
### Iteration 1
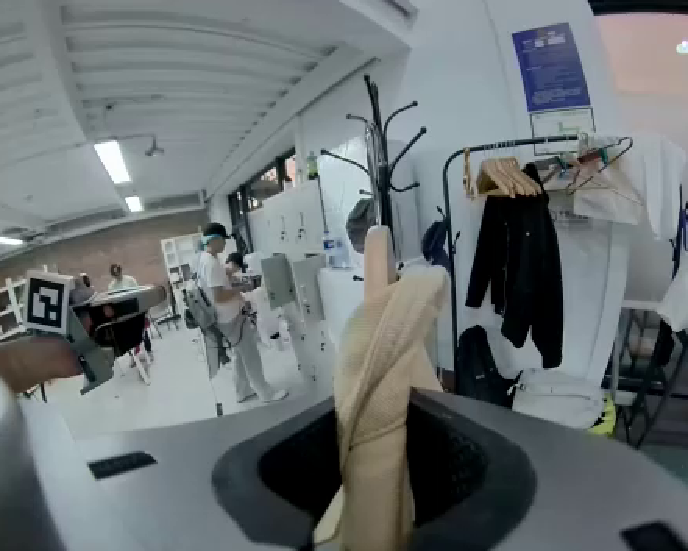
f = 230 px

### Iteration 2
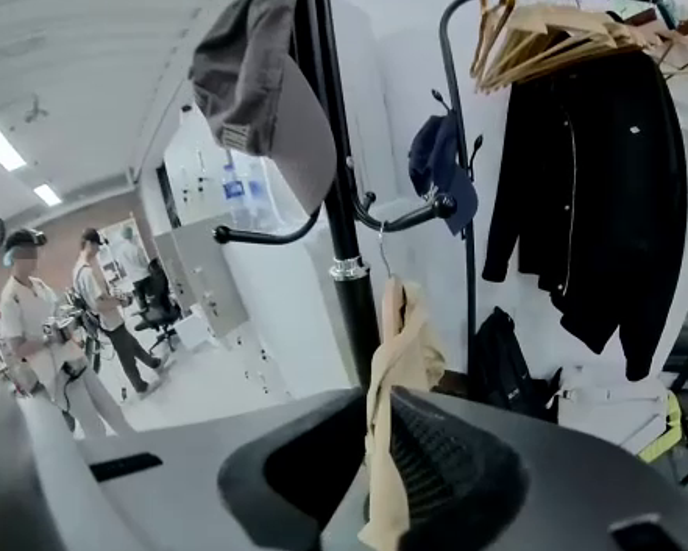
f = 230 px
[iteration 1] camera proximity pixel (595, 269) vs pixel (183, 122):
pixel (595, 269)
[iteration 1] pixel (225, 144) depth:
290 cm
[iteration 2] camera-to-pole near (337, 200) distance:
25 cm
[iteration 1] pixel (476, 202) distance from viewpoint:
108 cm
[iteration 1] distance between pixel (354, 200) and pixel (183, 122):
229 cm
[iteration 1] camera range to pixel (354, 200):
117 cm
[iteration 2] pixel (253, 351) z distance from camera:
136 cm
